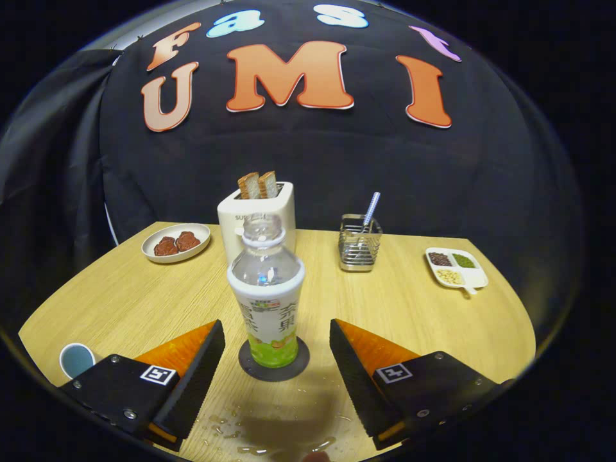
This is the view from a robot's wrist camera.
<question>Now determine: pixel x=294, y=372 or pixel x=416, y=105, which is farther from the camera?</question>
<answer>My answer is pixel x=416, y=105.</answer>
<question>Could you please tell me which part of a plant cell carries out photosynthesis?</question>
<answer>The chloroplast</answer>
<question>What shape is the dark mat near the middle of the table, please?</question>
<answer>Round</answer>
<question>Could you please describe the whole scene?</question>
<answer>A clear bottle with a printed label stands on a light wooden table between two black and orange gripper fingers. Behind it are a white toaster with bread, a plate of brown food, a wire basket and a sectioned white dish. Colourful letters hang on a dark cloth backdrop.</answer>
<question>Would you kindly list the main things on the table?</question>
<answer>Bottle, toaster with bread, plate of food, wire basket, sectioned dish, cup</answer>
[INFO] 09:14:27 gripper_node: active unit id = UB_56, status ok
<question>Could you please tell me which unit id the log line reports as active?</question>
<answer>The active unit id is UB_56.</answer>
